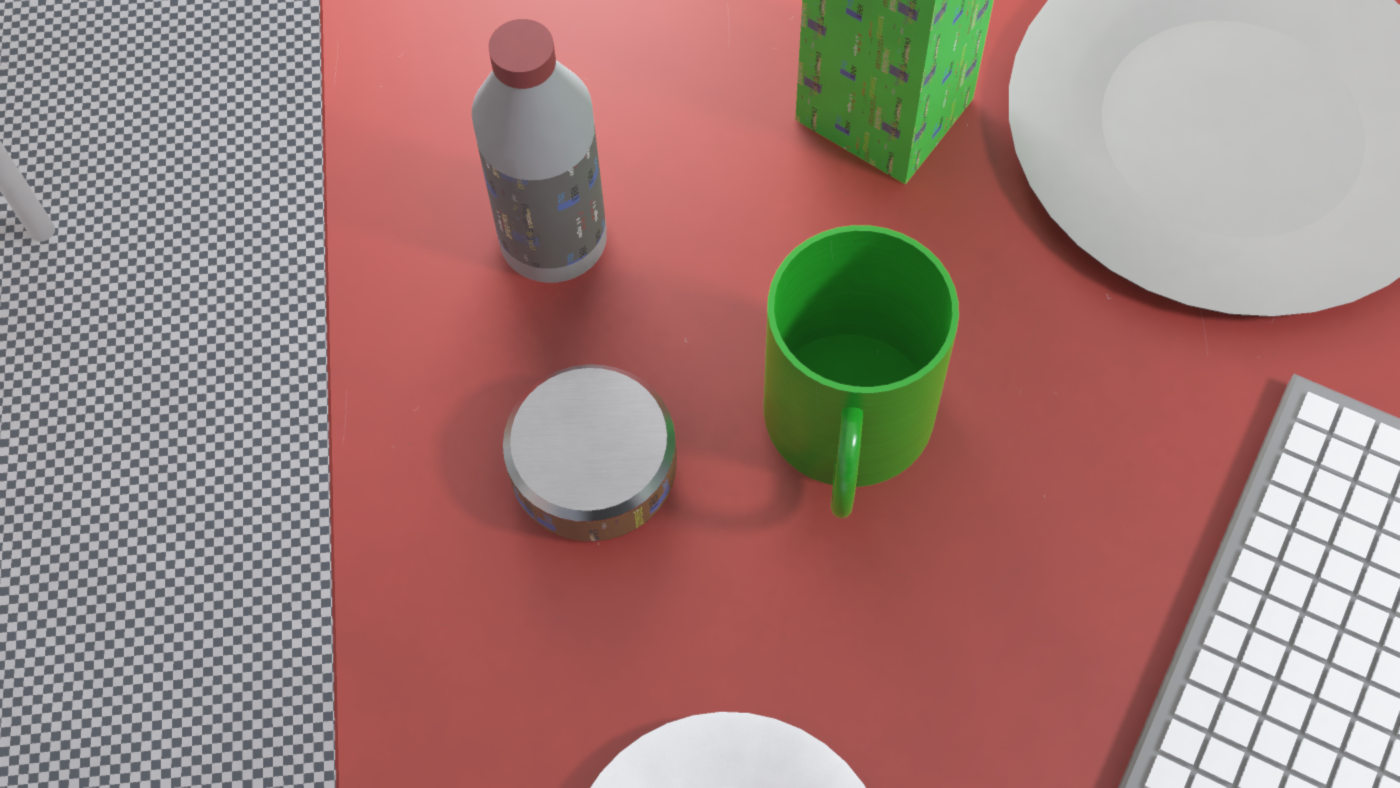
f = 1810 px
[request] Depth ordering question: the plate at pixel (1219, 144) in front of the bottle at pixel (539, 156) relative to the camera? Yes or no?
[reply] no
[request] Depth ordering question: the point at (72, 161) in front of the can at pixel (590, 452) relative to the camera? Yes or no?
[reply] no
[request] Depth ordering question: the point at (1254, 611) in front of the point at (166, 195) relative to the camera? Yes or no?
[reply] yes
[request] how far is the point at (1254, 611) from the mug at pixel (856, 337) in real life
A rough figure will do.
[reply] 241mm
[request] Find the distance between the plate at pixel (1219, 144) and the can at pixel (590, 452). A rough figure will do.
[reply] 393mm
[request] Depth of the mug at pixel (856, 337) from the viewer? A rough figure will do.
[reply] 947mm
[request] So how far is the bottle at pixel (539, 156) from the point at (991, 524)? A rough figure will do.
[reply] 288mm
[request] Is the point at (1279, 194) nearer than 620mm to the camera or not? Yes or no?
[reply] no
